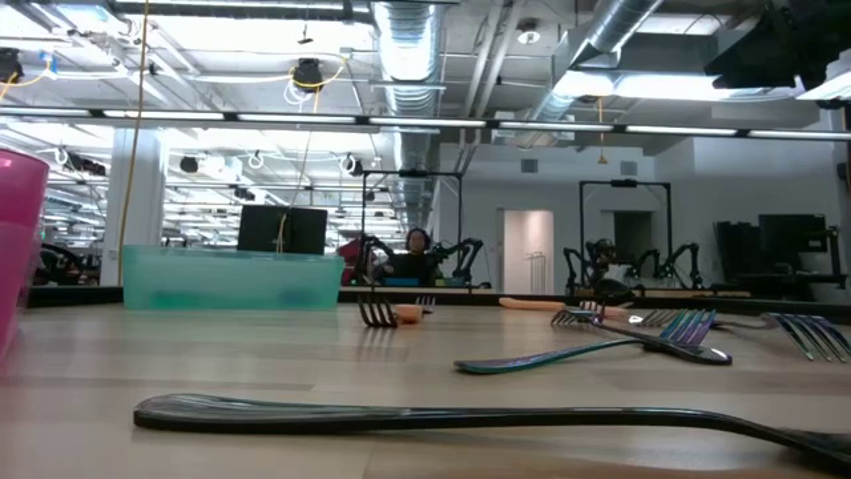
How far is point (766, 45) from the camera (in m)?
0.43
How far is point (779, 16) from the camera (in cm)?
41.1
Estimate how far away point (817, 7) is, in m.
0.37
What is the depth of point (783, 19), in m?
0.41
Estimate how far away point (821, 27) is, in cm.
37.3
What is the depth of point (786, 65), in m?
0.48
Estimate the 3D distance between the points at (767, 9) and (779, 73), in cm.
9.1
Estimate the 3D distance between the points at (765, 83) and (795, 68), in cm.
3.1
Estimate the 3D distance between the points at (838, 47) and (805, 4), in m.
0.09
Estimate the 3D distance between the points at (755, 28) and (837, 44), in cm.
7.0
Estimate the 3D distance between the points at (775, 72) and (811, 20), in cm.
12.7
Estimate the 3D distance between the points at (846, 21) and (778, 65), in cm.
7.7
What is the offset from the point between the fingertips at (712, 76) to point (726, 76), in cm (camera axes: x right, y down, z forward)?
2.4, -0.4, 1.0
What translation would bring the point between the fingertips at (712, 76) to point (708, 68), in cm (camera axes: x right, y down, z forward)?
-1.9, 0.0, -2.2
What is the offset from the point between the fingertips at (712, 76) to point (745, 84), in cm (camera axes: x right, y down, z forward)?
3.8, 0.9, -0.1
